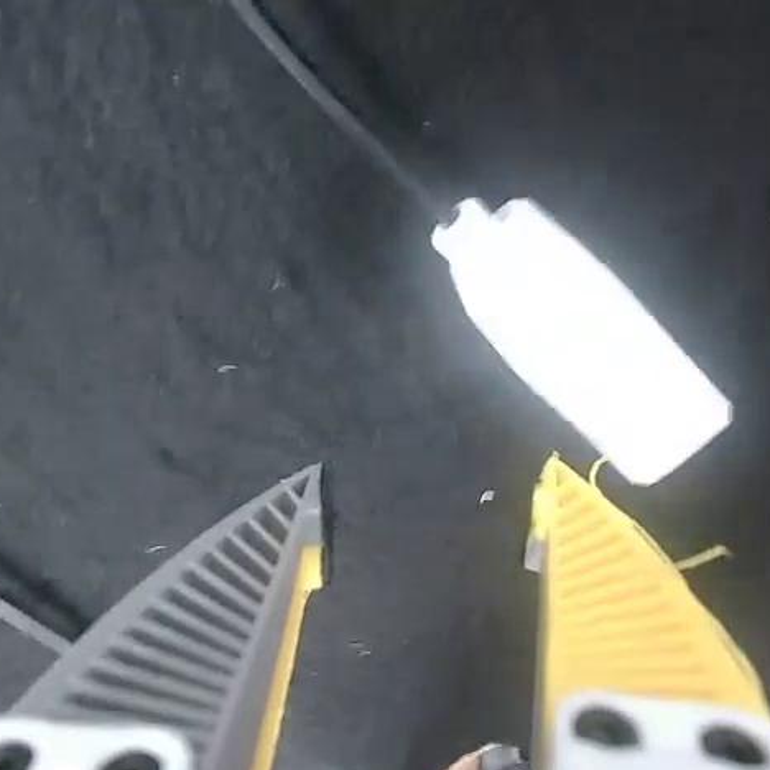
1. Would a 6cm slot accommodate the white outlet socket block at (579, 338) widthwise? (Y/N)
Y.
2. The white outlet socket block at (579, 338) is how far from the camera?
15.0cm.
